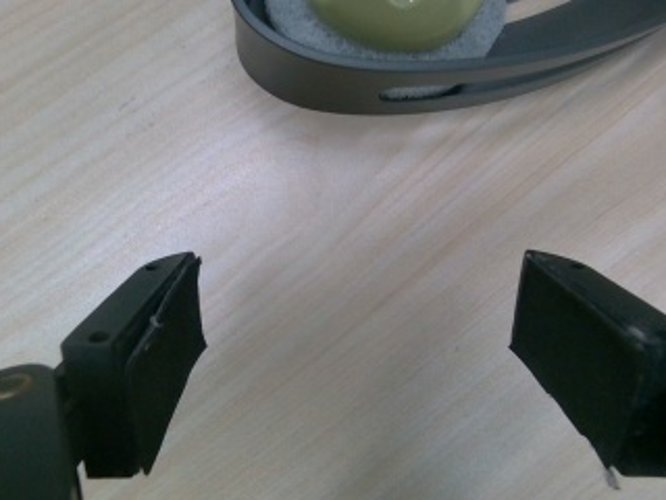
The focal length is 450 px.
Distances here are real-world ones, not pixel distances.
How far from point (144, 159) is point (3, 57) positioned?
59 millimetres

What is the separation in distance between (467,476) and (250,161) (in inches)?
5.50

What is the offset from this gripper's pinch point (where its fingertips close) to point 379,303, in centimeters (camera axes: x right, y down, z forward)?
(1.2, 1.2, 5.1)

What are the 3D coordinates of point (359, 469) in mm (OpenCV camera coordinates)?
(9, 79, 163)

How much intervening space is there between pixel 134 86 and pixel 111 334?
11.8cm

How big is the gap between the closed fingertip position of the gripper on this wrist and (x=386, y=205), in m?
0.058

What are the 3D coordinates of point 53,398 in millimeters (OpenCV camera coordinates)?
(-38, 20, 59)

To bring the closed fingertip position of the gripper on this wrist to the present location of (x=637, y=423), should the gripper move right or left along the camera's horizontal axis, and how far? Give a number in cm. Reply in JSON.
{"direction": "right", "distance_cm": 4.1}

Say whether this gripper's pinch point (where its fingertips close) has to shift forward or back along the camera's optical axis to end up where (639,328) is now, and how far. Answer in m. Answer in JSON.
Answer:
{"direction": "back", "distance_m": 0.045}

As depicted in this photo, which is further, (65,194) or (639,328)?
(65,194)

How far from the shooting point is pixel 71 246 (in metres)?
0.150

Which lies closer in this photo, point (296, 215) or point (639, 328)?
point (639, 328)

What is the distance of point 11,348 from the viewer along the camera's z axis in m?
0.146

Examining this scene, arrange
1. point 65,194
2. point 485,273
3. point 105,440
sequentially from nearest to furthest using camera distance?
1. point 105,440
2. point 65,194
3. point 485,273

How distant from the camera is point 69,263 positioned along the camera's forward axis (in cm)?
14.9

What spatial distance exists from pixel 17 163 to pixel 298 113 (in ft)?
0.319

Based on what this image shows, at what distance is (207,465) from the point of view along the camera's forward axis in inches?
6.11

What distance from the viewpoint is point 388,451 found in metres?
0.164

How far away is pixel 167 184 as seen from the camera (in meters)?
0.154

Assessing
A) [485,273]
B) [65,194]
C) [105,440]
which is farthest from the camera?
[485,273]

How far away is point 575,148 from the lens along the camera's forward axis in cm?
17.6

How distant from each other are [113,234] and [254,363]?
2.60 inches

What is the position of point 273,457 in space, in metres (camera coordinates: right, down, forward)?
(-0.021, 0.073, 0.159)

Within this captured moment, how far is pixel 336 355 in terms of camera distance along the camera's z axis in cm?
16.2

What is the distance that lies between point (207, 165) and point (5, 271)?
0.076 metres

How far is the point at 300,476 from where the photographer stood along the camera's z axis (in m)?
0.160

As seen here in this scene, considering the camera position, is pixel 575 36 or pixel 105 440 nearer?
pixel 105 440
